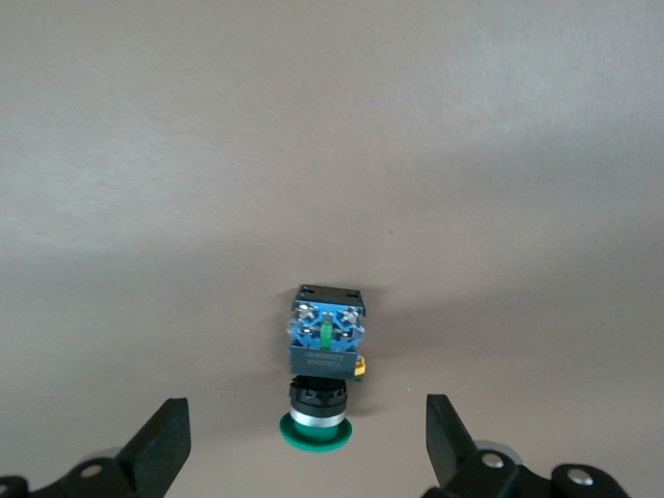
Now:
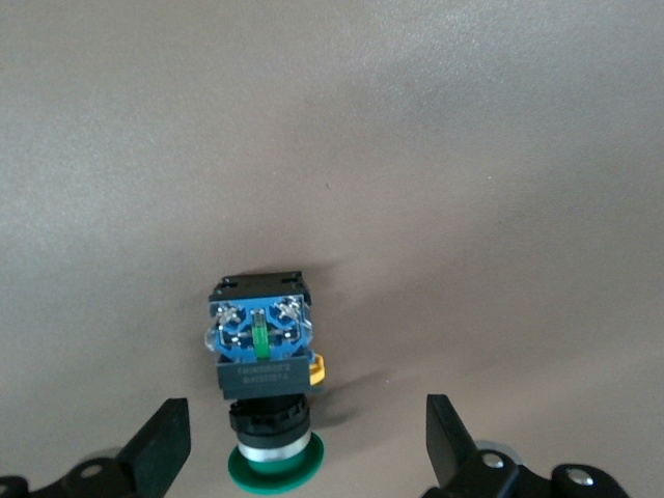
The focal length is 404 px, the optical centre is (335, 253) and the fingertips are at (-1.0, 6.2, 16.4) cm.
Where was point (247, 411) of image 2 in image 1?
[304, 385]
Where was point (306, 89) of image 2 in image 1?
[388, 160]
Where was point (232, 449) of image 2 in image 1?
[284, 414]
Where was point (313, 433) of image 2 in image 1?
[345, 417]
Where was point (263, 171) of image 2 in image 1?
[345, 214]
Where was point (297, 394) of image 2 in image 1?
[343, 381]
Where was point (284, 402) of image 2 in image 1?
[332, 384]
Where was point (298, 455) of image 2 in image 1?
[333, 428]
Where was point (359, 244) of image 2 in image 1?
[407, 278]
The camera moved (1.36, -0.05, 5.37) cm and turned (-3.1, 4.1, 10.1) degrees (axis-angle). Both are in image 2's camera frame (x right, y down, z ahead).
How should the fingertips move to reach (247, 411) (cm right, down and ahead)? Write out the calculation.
Match in image 1: (304, 385)
Lens distortion: small
Without the rotation = (304, 385) rotated by (3.1, -4.1, -10.1) degrees = (297, 368)
Parallax in x = 297 − 247 = 50 px
Pixels from centre = 297 − 335 = -38 px
Depth = (focal length × move right − pixels from centre × move ahead) / parallax = (404 × 1.36 − (-38) × 5.37) / 50 = (549.44 − (-204.06)) / 50 = 753.5 / 50 = 15.1 cm
Right of the camera = (x − centre x) × depth / focal length = (247 − 335) × 15.1 / 404 = -3.3 cm
Down from the camera = (y − centre y) × depth / focal length = (411 − 253) × 15.1 / 404 = 5.9 cm
From the fingertips = (right, down, depth) − fingertips = (-3.3, 5.9, 15.1) − (-1.0, 6.2, 16.4) = (-2.3, -0.3, -1.3) cm
Between the fingers? maybe
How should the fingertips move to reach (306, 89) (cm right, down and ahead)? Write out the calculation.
Match in image 1: (388, 160)
Lens distortion: small
Without the rotation = (388, 160) rotated by (3.1, -4.1, -10.1) degrees = (340, 132)
Parallax in y = 132 − 89 = 43 px
Pixels from centre = 132 − 253 = -121 px
Depth = (focal length × move down − pixels from centre × move ahead) / parallax = (404 × (-0.05) − (-121) × 5.37) / 43 = (-20.2 − (-649.77)) / 43 = 629.57 / 43 = 14.6 cm
Right of the camera = (x − centre x) × depth / focal length = (306 − 335) × 14.6 / 404 = -1.0 cm
Down from the camera = (y − centre y) × depth / focal length = (89 − 253) × 14.6 / 404 = -5.9 cm
From the fingertips = (right, down, depth) − fingertips = (-1.0, -5.9, 14.6) − (-1.0, 6.2, 16.4) = (0.0, -12.1, -1.8) cm
Between the fingers? no
